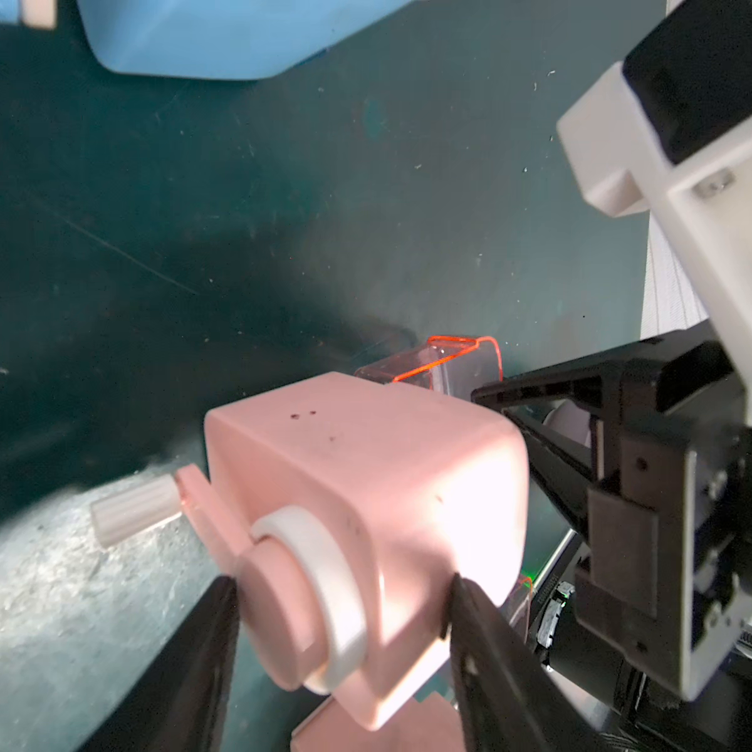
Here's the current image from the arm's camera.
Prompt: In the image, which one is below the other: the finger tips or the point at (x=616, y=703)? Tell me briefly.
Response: The point at (x=616, y=703) appears below the finger tips in the image.

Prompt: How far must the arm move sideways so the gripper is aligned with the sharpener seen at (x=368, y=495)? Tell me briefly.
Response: Maybe 5 millimetres right.

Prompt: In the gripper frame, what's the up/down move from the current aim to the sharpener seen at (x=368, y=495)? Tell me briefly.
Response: Roughly 29 millimetres up.

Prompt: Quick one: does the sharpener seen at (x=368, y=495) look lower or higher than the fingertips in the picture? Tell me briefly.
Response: The sharpener seen at (x=368, y=495) is higher in the picture.

